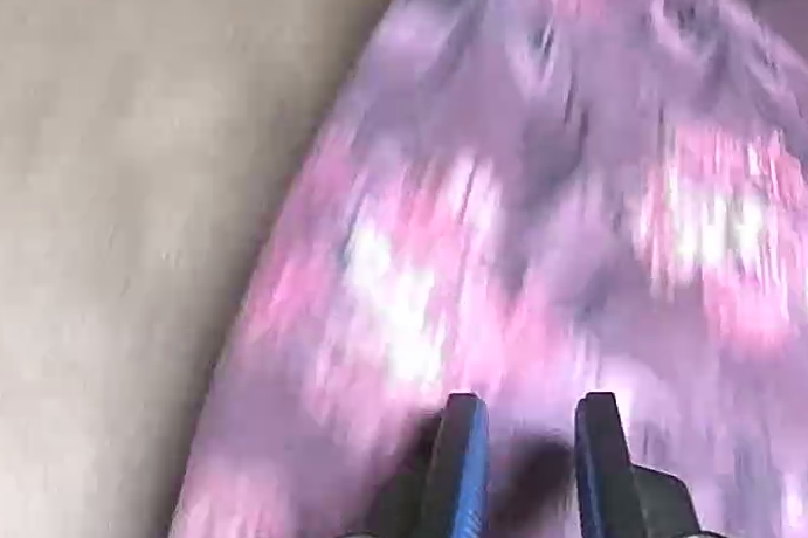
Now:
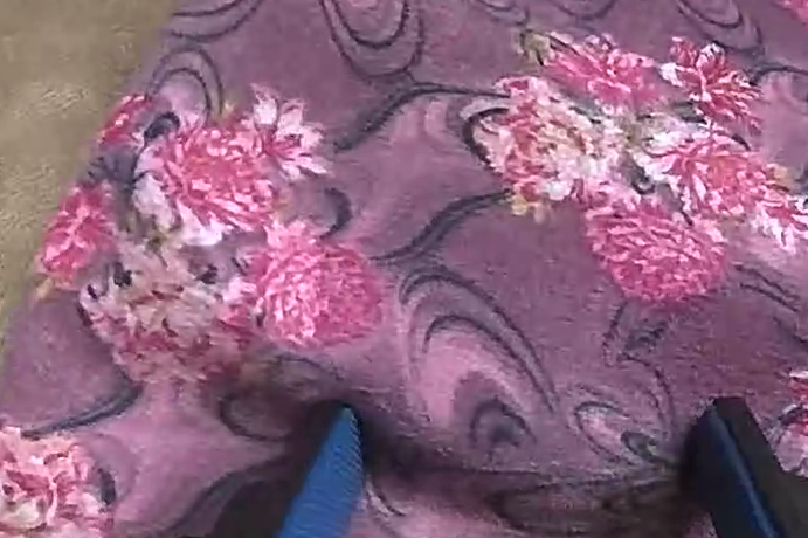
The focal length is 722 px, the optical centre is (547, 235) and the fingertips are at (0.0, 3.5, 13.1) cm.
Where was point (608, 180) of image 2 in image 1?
[717, 256]
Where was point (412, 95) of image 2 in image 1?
[578, 169]
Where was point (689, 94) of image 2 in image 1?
[765, 181]
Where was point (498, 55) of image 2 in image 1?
[643, 141]
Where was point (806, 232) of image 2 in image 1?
out of view
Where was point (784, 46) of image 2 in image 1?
out of view
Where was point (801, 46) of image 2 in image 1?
out of view
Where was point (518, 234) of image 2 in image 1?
[656, 299]
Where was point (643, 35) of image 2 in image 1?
[735, 128]
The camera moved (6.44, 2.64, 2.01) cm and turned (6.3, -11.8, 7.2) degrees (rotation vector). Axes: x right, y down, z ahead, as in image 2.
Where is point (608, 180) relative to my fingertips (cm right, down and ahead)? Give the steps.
Same point in image 1: (717, 256)
Lens distortion: small
Without the rotation = (717, 256) rotated by (-6.3, 11.8, -7.2) degrees = (893, 307)
Shift in x = 893 - 608 = 285 px
Pixels from centre = 893 - 547 = 346 px
Depth = (focal length * move right - pixels from centre * move ahead) / shift = (722 * 6.44 - 346 * 2.01) / 285 = (4649.68 - 695.46) / 285 = 3954.22 / 285 = 13.9 cm
Right of the camera = (x - centre x) * depth / focal length = (608 - 547) * 13.9 / 722 = 1.2 cm
Down from the camera = (y - centre y) * depth / focal length = (180 - 235) * 13.9 / 722 = -1.1 cm
From the fingertips = (right, down, depth) - fingertips = (1.2, -1.1, 13.9) - (0.0, 3.5, 13.1) = (1.2, -4.6, 0.8) cm
If I closed now, would that point be between the fingertips? no
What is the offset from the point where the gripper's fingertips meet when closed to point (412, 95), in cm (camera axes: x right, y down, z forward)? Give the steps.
Same point in image 1: (578, 169)
Lens distortion: small
Without the rotation = (578, 169) rotated by (-6.3, 11.8, -7.2) degrees = (726, 235)
Shift in x = 726 - 412 = 314 px
Pixels from centre = 726 - 547 = 179 px
Depth = (focal length * move right - pixels from centre * move ahead) / shift = (722 * 6.44 - 179 * 2.01) / 314 = (4649.68 - 359.79) / 314 = 4289.89 / 314 = 13.7 cm
Right of the camera = (x - centre x) * depth / focal length = (412 - 547) * 13.7 / 722 = -2.6 cm
Down from the camera = (y - centre y) * depth / focal length = (95 - 235) * 13.7 / 722 = -2.7 cm
From the fingertips = (right, down, depth) - fingertips = (-2.6, -2.7, 13.7) - (0.0, 3.5, 13.1) = (-2.6, -6.2, 0.6) cm
If I closed now, would that point be between the fingertips? no
